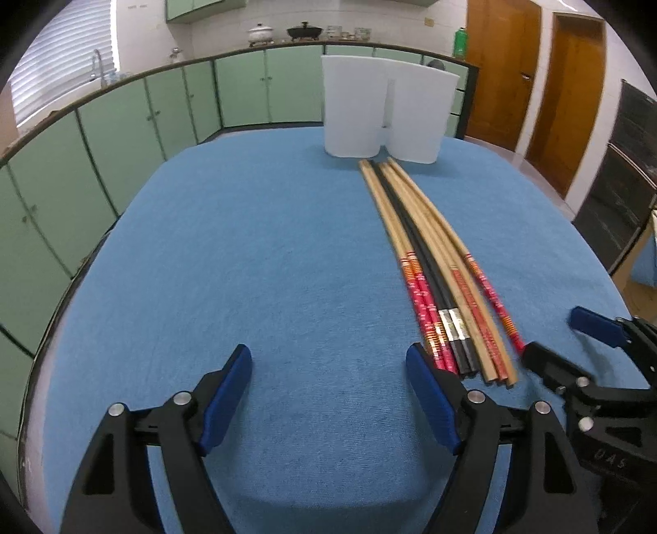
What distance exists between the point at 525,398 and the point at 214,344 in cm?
18.8

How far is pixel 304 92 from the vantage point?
1.582 metres

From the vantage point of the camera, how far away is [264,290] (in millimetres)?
152

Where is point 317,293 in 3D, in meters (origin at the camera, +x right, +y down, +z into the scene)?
(-0.006, 0.009, 0.151)

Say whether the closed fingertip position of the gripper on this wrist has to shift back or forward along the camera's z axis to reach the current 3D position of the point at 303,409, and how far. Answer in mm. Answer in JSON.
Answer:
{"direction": "back", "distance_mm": 22}

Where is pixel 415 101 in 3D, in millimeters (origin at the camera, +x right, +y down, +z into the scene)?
(94, -189, 208)

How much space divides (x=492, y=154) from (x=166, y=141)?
1689mm

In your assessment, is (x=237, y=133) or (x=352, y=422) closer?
(x=352, y=422)

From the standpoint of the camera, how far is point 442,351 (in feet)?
0.410

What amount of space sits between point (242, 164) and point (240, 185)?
0.055 m

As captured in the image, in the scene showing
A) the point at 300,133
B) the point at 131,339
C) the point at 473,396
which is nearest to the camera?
the point at 473,396

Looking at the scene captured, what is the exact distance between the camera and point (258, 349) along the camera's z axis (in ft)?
0.419

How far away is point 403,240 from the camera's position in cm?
17.8

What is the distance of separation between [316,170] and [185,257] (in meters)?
0.159

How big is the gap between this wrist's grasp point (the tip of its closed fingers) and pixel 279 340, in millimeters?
26

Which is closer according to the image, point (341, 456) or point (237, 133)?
point (341, 456)

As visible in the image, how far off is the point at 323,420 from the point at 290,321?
2.28 inches

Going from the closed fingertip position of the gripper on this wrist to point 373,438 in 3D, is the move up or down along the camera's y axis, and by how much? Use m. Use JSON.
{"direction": "down", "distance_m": 0.040}

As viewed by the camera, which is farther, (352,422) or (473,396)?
(352,422)

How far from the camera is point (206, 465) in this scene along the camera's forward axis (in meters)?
0.086

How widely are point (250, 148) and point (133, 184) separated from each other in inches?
49.71

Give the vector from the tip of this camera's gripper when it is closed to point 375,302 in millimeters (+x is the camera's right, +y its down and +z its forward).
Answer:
(28, -21, 17)

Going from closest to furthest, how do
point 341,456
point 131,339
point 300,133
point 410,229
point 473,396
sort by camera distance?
point 473,396 → point 341,456 → point 131,339 → point 410,229 → point 300,133

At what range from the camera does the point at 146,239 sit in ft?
0.602

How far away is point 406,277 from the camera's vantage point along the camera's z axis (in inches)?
6.26

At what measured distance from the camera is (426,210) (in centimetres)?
20.4

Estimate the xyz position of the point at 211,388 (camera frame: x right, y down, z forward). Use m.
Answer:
(-0.042, 0.040, 0.079)
